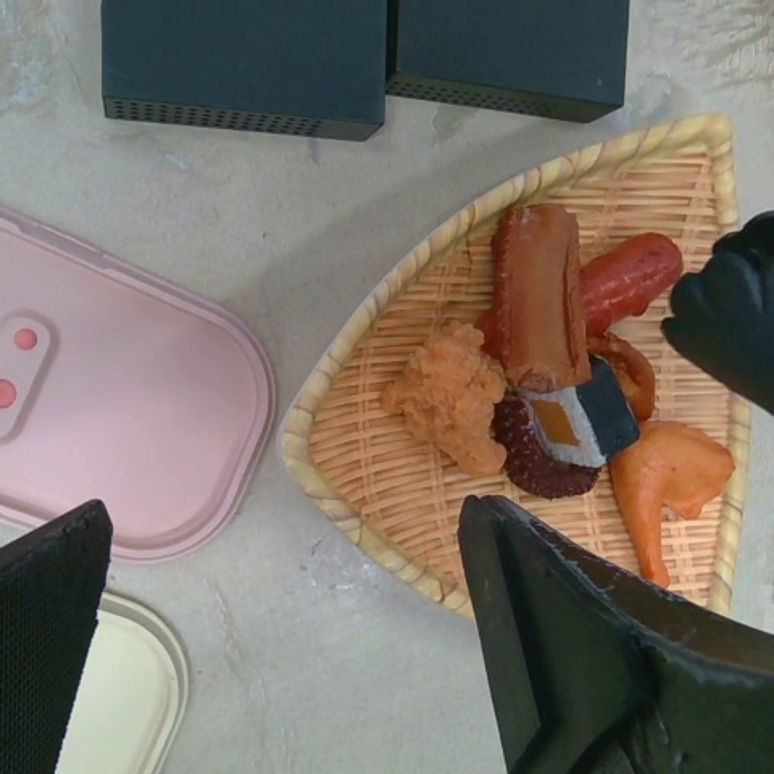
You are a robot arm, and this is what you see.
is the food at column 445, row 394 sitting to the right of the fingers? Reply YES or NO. YES
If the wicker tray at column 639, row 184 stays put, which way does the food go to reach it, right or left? right
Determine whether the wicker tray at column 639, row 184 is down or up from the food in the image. up
